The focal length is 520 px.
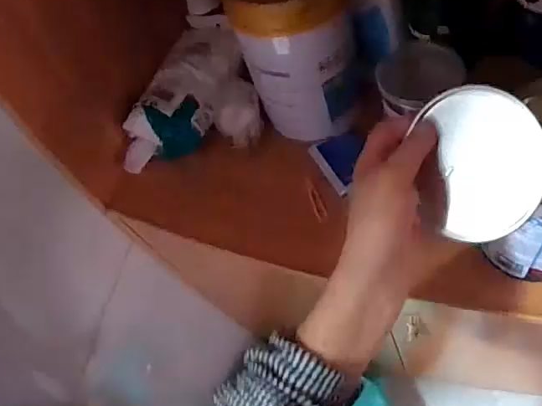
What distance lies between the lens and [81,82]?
0.611m

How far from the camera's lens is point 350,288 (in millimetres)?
339

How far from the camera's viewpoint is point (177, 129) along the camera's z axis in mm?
628

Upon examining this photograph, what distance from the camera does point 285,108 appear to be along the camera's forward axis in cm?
56.8

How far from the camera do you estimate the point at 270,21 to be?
0.491 m

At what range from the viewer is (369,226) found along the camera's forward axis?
339mm

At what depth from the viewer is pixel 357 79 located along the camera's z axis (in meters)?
0.582
